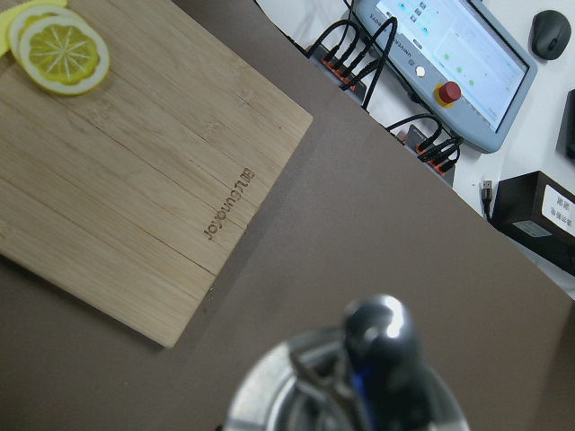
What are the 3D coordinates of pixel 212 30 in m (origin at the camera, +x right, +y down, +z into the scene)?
(-0.069, -0.168, 0.379)

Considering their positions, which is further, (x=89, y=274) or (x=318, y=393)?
(x=89, y=274)

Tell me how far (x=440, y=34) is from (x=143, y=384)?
0.599m

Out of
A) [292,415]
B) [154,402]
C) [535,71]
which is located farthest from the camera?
[535,71]

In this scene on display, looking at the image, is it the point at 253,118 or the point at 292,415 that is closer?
the point at 292,415

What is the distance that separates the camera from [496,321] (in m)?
0.465

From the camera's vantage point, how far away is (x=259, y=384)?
0.202m

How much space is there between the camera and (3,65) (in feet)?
0.952

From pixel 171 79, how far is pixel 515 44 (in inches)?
23.67

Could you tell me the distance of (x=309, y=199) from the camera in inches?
15.49

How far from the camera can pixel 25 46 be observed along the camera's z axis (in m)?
0.290

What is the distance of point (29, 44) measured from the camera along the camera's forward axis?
0.954 feet

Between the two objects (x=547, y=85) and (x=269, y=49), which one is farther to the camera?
(x=547, y=85)

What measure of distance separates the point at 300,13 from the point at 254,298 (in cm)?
40.3

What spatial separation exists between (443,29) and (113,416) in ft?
2.095

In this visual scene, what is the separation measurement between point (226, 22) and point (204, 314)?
10.42 inches

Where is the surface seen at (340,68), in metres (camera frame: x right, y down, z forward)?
(0.064, -0.180, 0.514)

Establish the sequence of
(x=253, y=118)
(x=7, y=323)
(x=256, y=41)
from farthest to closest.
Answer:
(x=256, y=41) → (x=253, y=118) → (x=7, y=323)

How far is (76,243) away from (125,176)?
0.060 meters

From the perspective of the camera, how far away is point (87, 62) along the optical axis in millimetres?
309

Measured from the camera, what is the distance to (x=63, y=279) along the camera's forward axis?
286 millimetres

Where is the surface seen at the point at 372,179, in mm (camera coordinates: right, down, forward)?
(86, -36, 428)

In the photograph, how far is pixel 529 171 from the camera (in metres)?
0.686
